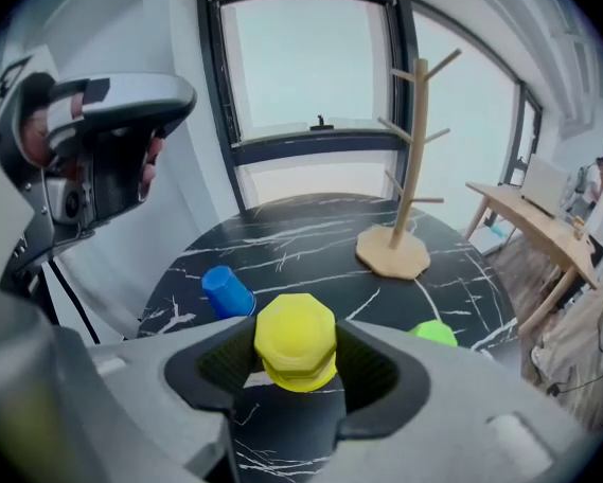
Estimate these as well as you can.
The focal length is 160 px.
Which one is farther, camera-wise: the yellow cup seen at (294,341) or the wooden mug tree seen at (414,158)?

wooden mug tree

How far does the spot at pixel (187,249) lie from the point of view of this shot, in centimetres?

41.3

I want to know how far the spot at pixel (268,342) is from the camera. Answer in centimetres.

8.1

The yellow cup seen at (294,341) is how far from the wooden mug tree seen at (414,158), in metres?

0.283

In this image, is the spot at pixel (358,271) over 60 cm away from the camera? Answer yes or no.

no

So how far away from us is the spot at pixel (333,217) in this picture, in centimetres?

45.8

